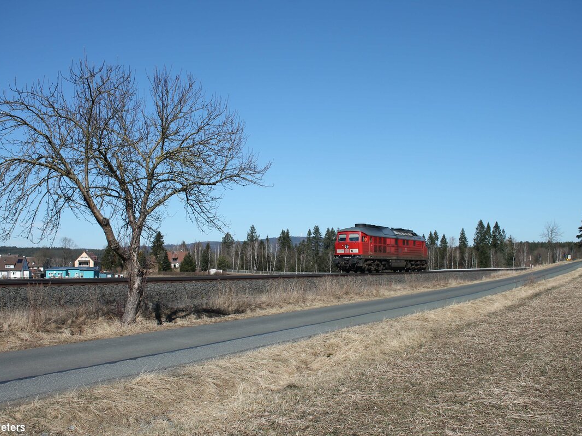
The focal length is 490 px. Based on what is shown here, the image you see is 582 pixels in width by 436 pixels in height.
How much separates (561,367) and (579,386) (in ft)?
3.51

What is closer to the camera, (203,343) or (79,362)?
(79,362)

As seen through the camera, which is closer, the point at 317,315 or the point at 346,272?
the point at 317,315

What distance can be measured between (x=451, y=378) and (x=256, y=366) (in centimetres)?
309

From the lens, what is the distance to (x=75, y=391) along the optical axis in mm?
6300

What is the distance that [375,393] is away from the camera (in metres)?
5.96

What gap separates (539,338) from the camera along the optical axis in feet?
31.3

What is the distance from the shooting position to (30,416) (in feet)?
17.6

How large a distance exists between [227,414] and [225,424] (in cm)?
34

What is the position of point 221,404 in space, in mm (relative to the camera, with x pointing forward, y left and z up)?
(6109, 876, -2338)

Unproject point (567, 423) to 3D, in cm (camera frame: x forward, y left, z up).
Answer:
(475, -270, -201)

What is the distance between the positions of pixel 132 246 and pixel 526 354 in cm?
902

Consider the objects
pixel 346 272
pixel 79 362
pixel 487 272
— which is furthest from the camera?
pixel 487 272

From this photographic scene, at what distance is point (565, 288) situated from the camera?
83.1 feet

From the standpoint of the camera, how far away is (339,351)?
29.9 ft

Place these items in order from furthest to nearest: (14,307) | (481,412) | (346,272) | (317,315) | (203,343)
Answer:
(346,272)
(317,315)
(14,307)
(203,343)
(481,412)

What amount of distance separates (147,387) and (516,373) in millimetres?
5075

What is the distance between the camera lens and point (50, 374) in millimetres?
7432

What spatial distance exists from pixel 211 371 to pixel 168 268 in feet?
244

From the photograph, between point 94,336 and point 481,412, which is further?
point 94,336

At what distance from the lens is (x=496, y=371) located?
6957mm

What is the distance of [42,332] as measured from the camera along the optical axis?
10826 millimetres

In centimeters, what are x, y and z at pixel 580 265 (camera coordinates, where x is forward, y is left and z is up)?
(6884, -4107, -670)
